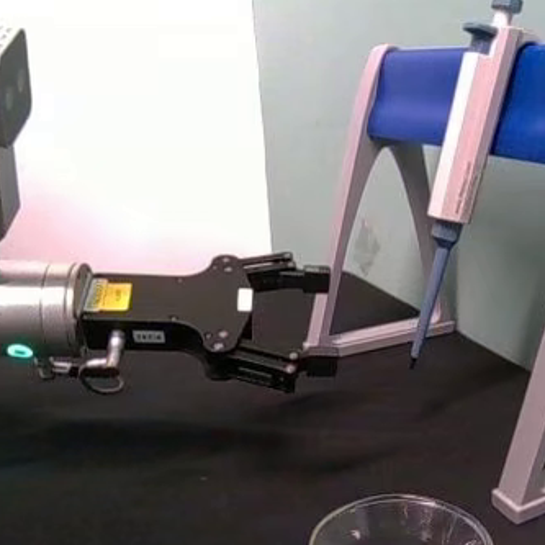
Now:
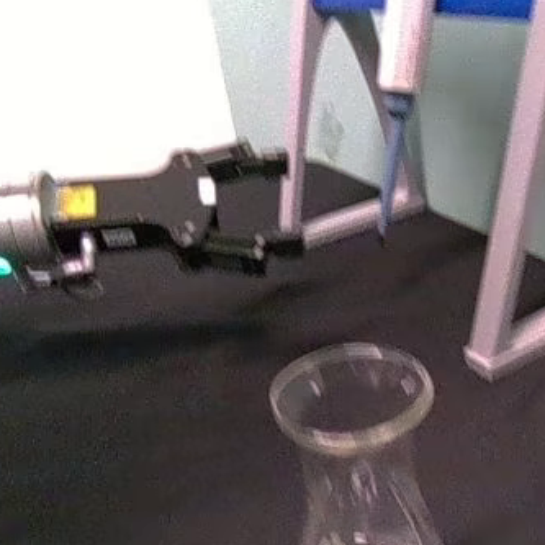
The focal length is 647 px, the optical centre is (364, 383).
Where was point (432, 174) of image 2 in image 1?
[465, 296]
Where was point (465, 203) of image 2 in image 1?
[497, 329]
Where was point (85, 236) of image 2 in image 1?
[116, 334]
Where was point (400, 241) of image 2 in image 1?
[428, 362]
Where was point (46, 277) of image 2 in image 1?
[66, 365]
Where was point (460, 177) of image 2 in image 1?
[494, 306]
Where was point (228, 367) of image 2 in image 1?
[240, 478]
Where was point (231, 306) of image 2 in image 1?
[250, 412]
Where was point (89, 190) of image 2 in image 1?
[125, 286]
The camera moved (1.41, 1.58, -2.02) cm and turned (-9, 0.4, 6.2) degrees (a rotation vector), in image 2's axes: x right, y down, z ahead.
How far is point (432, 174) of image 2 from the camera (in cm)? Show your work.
Match in image 1: (465, 296)
Lens distortion: small
With the camera's turn undone = (465, 296) rotated by (9, -0.4, -6.2) degrees = (448, 179)
Disparity in x = 448 − 432 = 16 px
Pixels from centre = 448 − 364 = 84 px
Depth = (focal length × move right − pixels from centre × move ahead) / disparity = (647 × 1.41 − 84 × (-2.02)) / 16 = (912.27 − (-169.68)) / 16 = 1081.95 / 16 = 67.6 cm
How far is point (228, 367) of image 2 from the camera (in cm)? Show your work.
Match in image 1: (240, 478)
Lens distortion: small
With the camera's turn undone = (240, 478) rotated by (9, -0.4, -6.2) degrees = (242, 389)
Disparity in y = 389 − 367 = 22 px
Pixels from centre = 389 − 383 = 6 px
Depth = (focal length × move down − pixels from centre × move ahead) / disparity = (647 × 1.58 − 6 × (-2.02)) / 22 = (1022.26 − (-12.12)) / 22 = 1034.38 / 22 = 47.0 cm
